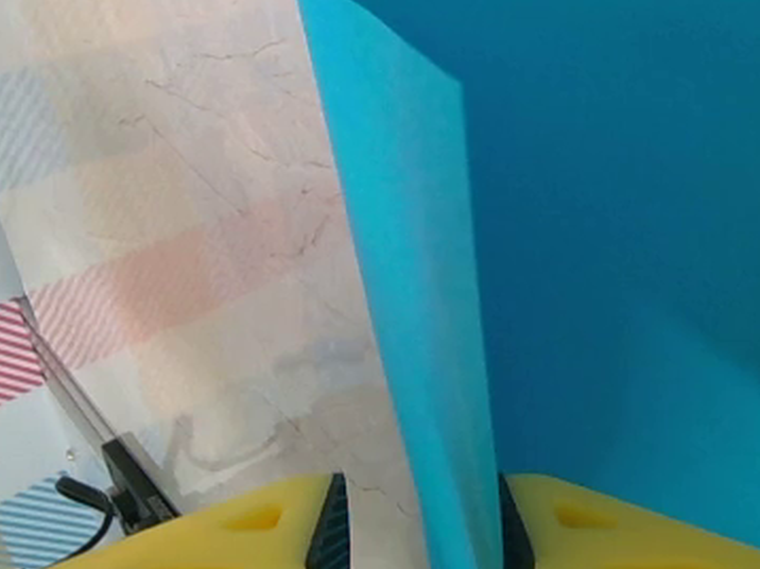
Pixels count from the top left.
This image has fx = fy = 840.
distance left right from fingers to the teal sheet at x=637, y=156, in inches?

1.0 inches right or so.

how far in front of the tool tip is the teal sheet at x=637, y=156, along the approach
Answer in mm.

About 22 millimeters.

